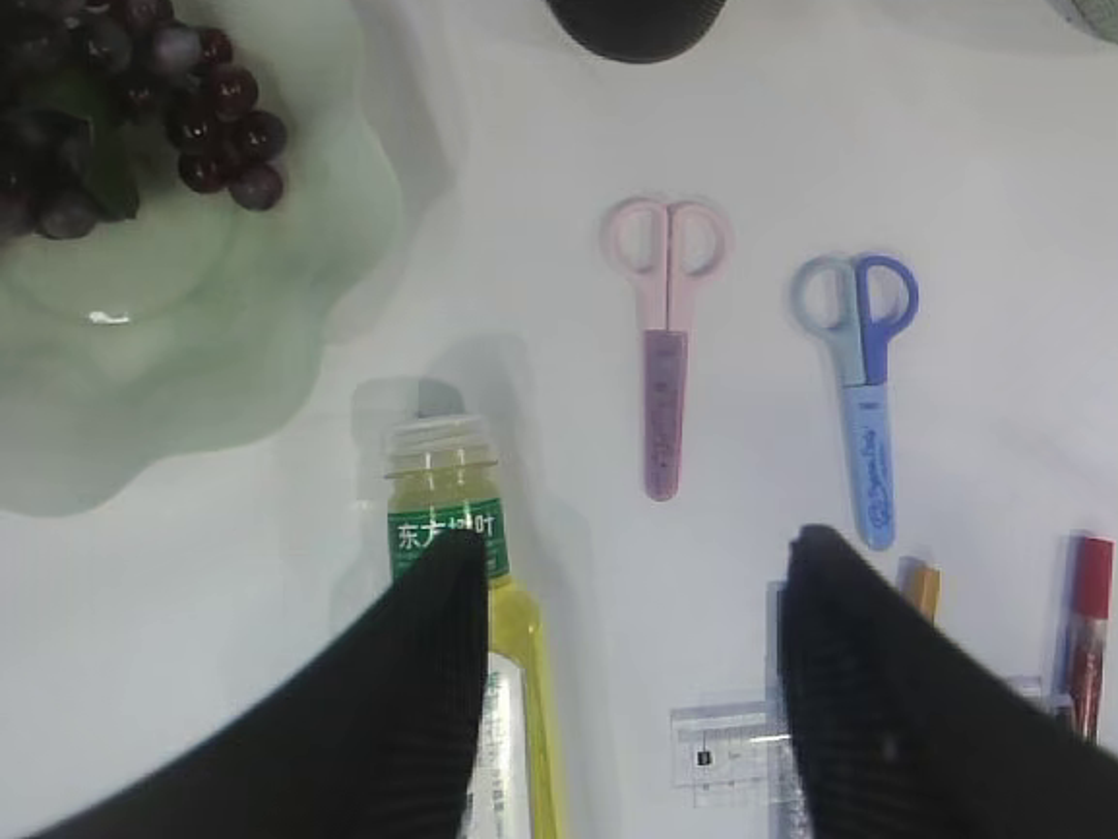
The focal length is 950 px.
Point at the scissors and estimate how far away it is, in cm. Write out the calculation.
Pixel: (665, 285)
Opposite edges: (668, 206), (668, 498)
Apparent span = 498 - 206 = 292 px
Actual span ~ 12.0 cm
Depth = focal length * actual span / apparent span = 950 * 12.0 / 292 = 39.0 cm
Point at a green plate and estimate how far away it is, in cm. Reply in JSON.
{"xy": [161, 336], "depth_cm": 36.0}
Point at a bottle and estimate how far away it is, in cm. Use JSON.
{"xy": [446, 491], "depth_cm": 32.6}
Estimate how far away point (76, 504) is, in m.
0.307
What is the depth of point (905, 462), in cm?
40.3
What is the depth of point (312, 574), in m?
0.364
